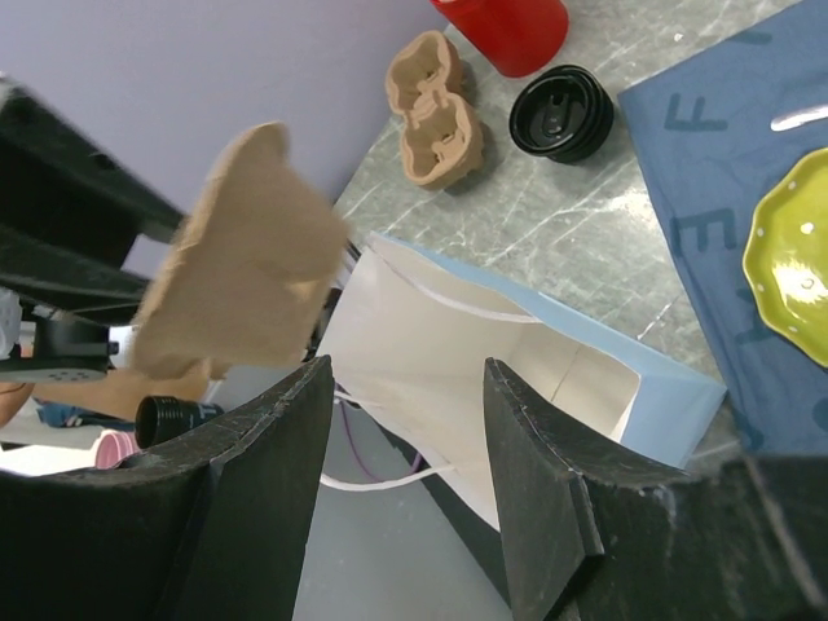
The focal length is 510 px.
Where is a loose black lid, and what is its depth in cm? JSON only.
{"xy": [560, 113], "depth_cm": 52.5}
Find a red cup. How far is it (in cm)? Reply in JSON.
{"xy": [506, 27], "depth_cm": 56.2}
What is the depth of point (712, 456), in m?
0.442
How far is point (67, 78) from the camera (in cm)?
56.3
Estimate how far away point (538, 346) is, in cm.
56.3
